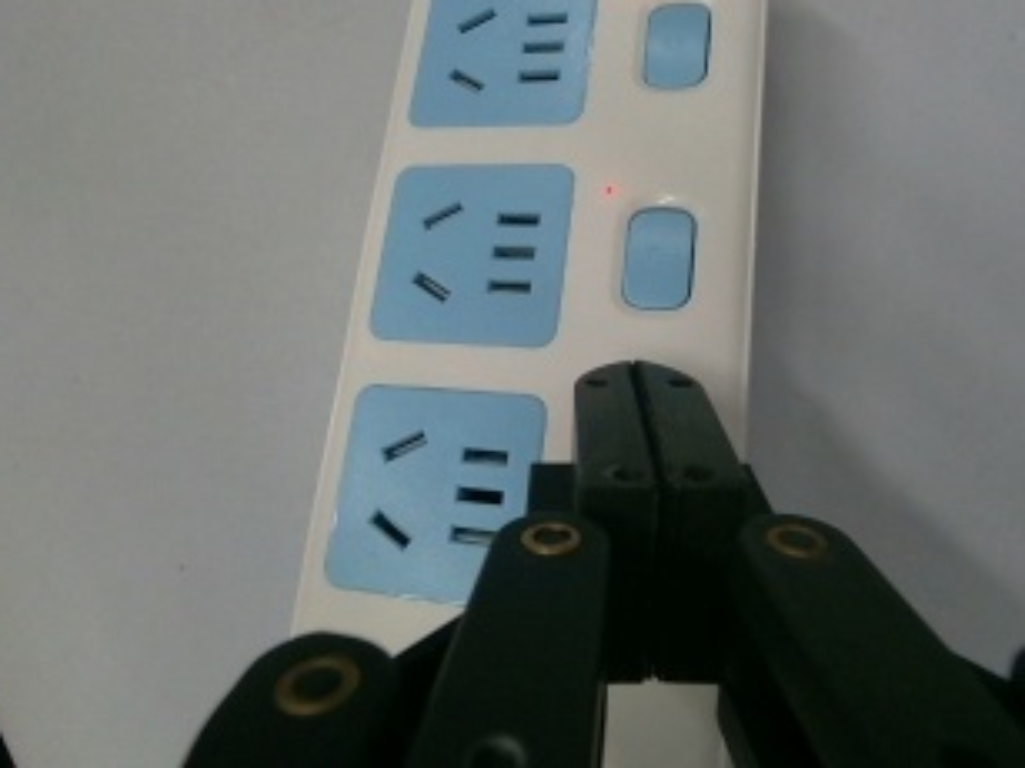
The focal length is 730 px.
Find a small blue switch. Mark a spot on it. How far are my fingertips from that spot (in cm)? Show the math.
Where the fingertips would meet: at (613, 409), depth ≈ 11.2 cm
Small blue switch: at (659, 275), depth ≈ 11.9 cm
Forward = object depth - fingertip depth = 11.9 - 11.2 = 0.7 cm
Right of the fingertips ≈ 0.8 cm
Down from the fingertips ≈ -2.1 cm
Total distance = sqrt(forward^2 + right^2 + down^2) = sqrt(0.7^2 + 0.8^2 + (-2.1)^2) = 2.4 cm
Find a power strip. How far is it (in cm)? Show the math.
Location: (559, 242)
Edge pixels: (361, 269), (745, 340)
Size in pixels = sqrt((745 - 361)^2 + (340 - 269)^2) = 391 px
Physical size ≈ 6.8 cm
Distance = focal length * physical size / size in pixels = 730 * 6.8 / 391 = 12.7 cm
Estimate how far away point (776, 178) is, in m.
0.151
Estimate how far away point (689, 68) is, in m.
0.128
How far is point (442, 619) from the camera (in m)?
0.112
